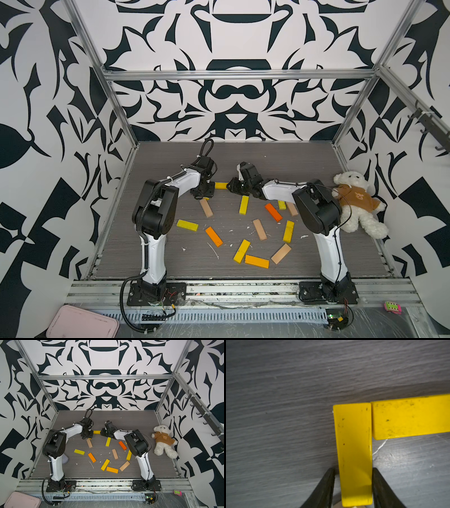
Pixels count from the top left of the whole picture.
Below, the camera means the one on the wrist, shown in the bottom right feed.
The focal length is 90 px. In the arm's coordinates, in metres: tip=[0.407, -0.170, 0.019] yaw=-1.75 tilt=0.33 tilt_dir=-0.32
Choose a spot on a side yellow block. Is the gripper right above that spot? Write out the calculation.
Side yellow block: at (353, 434)
Spot straight below the gripper: (350, 473)
Offset right in the picture ≈ 0.001 m
Offset up in the picture ≈ 0.044 m
Picture right, in the arm's axes = (cos(yaw), sin(yaw)) = (cos(-1.75), sin(-1.75)) = (-0.178, -0.984)
Picture up, in the arm's axes = (-sin(yaw), cos(yaw)) = (0.984, -0.178)
Move = offset right * picture right + offset up * picture up = 0.001 * (-0.178, -0.984) + 0.044 * (0.984, -0.178) = (0.043, -0.009) m
New position = tip + move = (0.407, -0.170) + (0.043, -0.009) = (0.450, -0.179) m
Length of the move = sqrt(0.043^2 + (-0.009)^2) = 0.044 m
Lined up (within 0.02 m)? 0.044 >= 0.02, so no
